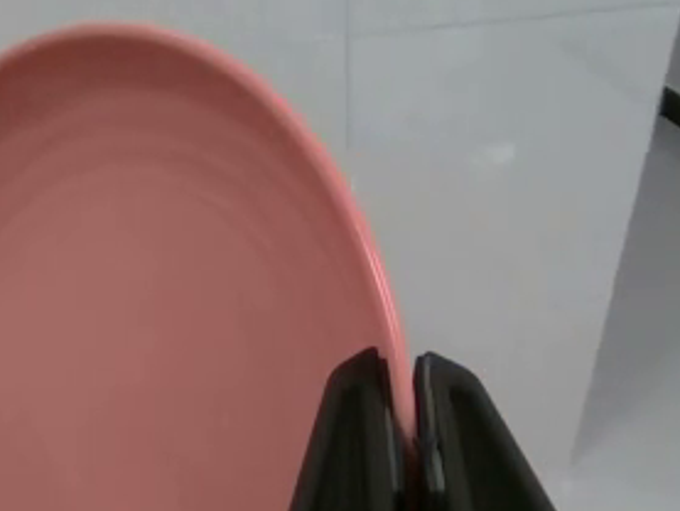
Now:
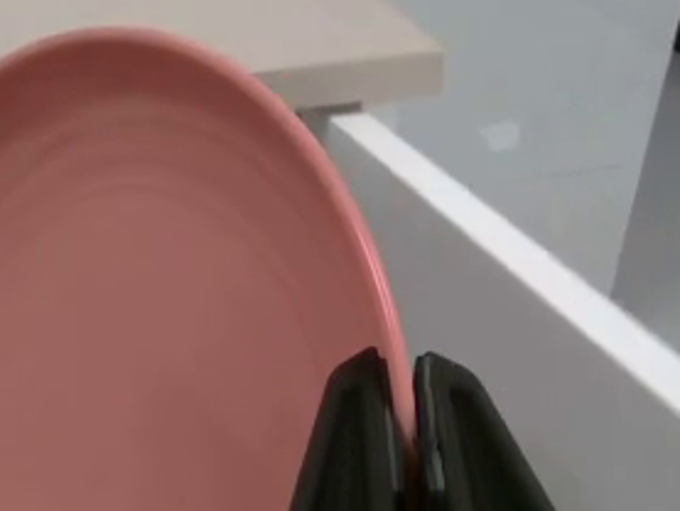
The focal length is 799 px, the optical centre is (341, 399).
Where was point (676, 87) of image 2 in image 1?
[661, 150]
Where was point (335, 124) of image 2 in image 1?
out of view
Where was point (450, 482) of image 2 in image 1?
on the gripper
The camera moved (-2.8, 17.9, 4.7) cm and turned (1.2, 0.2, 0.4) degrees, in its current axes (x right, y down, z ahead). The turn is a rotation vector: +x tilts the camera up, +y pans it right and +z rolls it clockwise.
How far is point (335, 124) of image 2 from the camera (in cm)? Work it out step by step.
Match in image 1: out of view, so can't triangulate
Estimated depth: about 32.4 cm
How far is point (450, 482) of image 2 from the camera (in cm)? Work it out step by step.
Match in image 1: it moves with the camera, so can't triangulate
Estimated depth: about 9.7 cm
